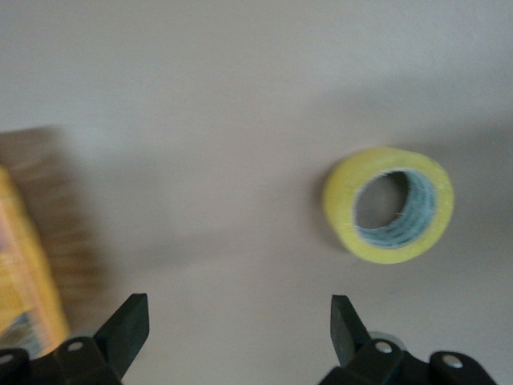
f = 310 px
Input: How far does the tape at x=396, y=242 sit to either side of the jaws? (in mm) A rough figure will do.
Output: Right 146 mm
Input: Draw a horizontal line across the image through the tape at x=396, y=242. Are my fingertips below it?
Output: Yes
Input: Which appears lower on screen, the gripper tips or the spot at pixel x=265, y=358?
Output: The spot at pixel x=265, y=358
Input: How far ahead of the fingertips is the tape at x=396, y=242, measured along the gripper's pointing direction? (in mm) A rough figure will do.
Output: 144 mm
